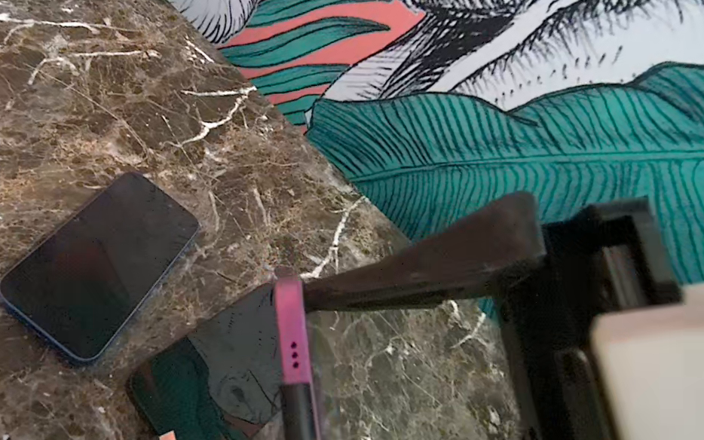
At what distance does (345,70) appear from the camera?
2.053ft

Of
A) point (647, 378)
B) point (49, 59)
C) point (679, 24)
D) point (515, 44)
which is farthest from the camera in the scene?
point (515, 44)

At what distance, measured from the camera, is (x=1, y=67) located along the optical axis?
0.357 m

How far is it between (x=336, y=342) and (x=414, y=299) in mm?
240

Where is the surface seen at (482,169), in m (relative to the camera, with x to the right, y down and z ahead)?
(0.133, -0.052, 0.606)

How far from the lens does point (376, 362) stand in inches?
16.76

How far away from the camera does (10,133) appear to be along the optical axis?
32.5cm

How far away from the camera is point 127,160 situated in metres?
0.386

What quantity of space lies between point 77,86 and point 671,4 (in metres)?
0.515

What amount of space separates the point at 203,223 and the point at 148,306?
0.097 metres

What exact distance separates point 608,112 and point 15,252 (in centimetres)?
52.7

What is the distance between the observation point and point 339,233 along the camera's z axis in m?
0.510

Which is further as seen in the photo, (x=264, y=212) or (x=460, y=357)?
(x=460, y=357)

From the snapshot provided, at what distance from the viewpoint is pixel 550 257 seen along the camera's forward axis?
178 millimetres

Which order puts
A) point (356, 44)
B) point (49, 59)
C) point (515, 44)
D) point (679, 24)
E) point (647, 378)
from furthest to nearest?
point (356, 44), point (515, 44), point (679, 24), point (49, 59), point (647, 378)

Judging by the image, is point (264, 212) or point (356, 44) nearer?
point (264, 212)

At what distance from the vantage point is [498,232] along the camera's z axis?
16.0cm

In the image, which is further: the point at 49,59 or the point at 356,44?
the point at 356,44

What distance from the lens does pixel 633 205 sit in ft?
0.533

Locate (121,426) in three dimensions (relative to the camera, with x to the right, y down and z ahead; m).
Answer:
(-0.127, 0.107, 0.259)

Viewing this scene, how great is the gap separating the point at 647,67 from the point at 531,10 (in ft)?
0.358

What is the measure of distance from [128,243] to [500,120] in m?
0.413

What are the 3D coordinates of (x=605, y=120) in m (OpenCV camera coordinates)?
(0.230, -0.089, 0.550)
